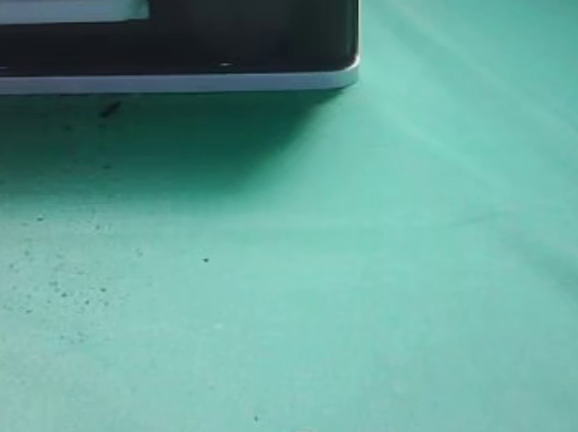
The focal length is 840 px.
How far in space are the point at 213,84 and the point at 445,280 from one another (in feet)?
0.67

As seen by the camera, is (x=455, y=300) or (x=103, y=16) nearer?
(x=455, y=300)

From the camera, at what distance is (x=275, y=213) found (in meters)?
0.39

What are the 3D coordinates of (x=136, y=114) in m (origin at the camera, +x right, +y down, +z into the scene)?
(-0.085, -0.057, 0.477)

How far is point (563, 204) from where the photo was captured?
383mm

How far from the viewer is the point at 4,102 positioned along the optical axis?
49.6cm

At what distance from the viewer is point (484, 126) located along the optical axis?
1.452 feet

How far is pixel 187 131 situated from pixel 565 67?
0.22 metres

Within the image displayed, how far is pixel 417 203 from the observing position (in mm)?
392

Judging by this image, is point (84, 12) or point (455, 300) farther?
point (84, 12)

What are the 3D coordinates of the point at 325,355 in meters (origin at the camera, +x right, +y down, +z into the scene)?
(0.014, 0.053, 0.319)

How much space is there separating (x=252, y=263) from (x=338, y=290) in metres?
0.04

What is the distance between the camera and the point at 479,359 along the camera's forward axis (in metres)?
0.31

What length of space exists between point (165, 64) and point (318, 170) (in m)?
0.12

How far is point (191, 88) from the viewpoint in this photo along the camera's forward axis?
48.9 cm

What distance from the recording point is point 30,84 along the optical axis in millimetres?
497

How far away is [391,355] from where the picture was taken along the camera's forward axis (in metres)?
0.32

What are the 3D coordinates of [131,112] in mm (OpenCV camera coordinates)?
(-87, -58, 478)

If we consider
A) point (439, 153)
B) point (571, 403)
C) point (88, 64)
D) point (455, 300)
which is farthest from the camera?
point (88, 64)

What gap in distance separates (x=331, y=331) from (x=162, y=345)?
0.217ft

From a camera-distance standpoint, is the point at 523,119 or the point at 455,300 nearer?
the point at 455,300

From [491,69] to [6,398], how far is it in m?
0.32

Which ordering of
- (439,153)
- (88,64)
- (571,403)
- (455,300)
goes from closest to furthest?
(571,403), (455,300), (439,153), (88,64)
